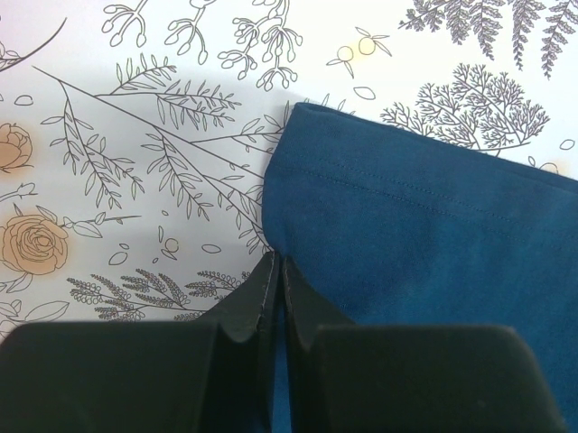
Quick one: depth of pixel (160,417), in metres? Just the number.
0.028

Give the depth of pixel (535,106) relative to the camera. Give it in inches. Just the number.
5.7

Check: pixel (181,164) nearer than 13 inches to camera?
yes

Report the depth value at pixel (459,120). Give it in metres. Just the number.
0.145

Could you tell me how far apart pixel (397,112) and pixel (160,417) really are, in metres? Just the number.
0.141

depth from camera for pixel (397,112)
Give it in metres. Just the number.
0.143

